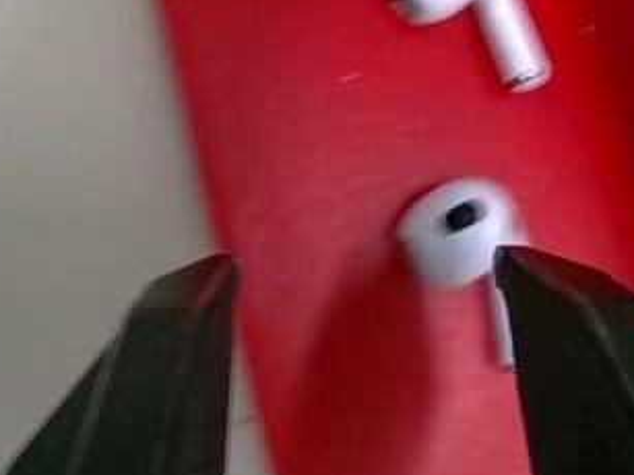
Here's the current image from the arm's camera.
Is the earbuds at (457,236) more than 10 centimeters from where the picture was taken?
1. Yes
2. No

1.

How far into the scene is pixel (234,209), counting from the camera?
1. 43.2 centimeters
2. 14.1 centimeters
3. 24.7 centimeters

2.

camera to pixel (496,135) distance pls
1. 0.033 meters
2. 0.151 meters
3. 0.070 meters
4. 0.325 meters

2.

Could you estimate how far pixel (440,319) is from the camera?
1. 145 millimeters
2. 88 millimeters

1.

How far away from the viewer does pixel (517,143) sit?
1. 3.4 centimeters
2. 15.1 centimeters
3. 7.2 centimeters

2.

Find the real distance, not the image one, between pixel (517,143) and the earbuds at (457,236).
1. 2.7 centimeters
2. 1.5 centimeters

1.

